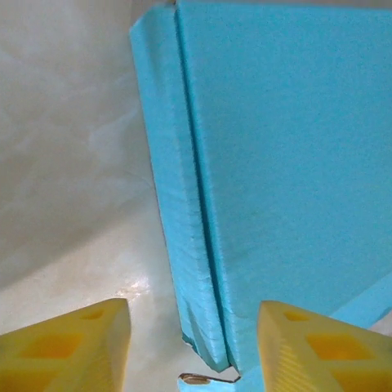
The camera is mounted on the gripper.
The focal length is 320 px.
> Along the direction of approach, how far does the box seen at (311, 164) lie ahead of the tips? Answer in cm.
About 5.2 centimeters along the axis.
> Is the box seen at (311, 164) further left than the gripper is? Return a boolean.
False
